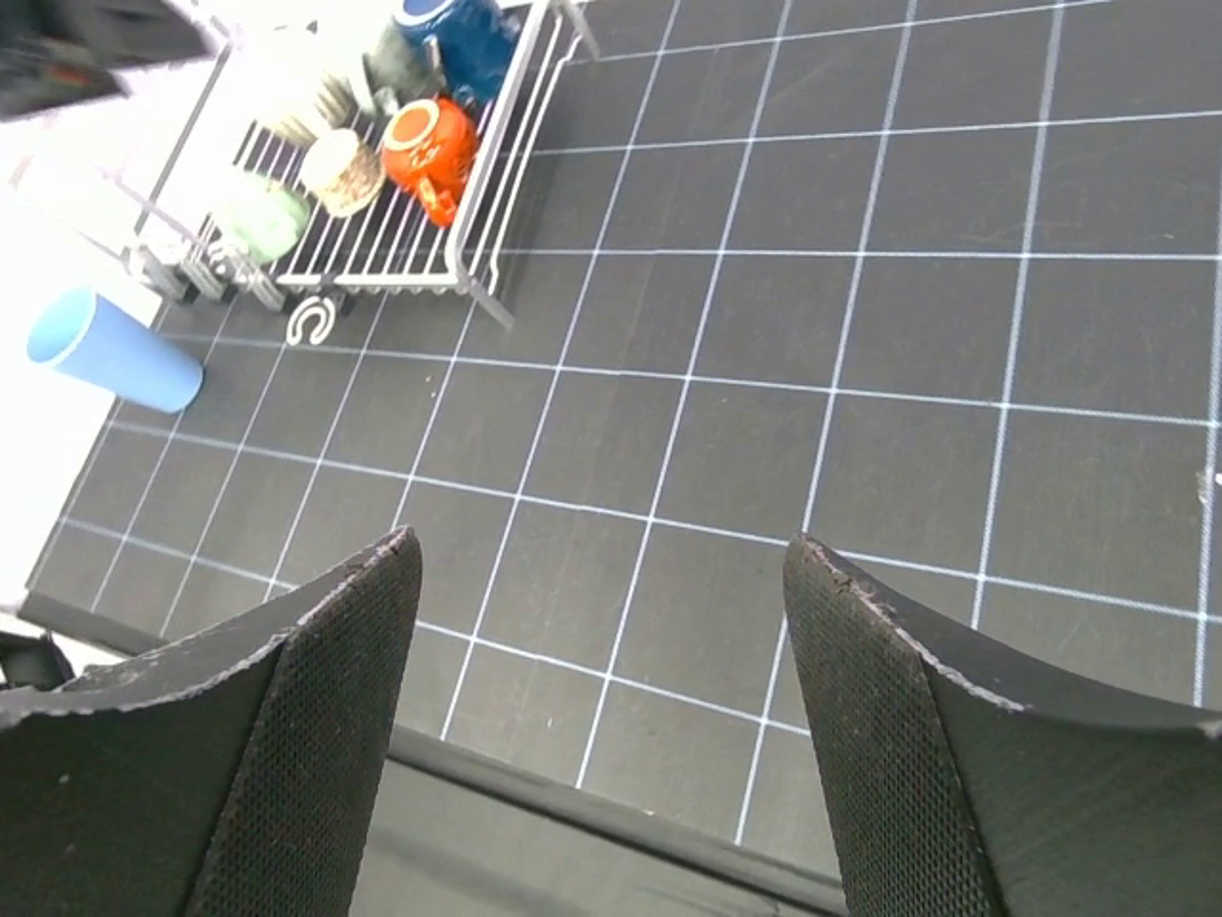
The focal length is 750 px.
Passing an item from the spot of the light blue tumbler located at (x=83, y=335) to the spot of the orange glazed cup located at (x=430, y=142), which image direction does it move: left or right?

Right.

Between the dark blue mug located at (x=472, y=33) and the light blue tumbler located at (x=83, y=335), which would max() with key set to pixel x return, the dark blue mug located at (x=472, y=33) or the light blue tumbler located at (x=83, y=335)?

The dark blue mug.

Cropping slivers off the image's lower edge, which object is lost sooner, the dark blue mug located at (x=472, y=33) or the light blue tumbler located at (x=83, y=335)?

The light blue tumbler.

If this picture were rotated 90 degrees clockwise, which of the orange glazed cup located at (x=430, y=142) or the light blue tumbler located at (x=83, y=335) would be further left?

The light blue tumbler.

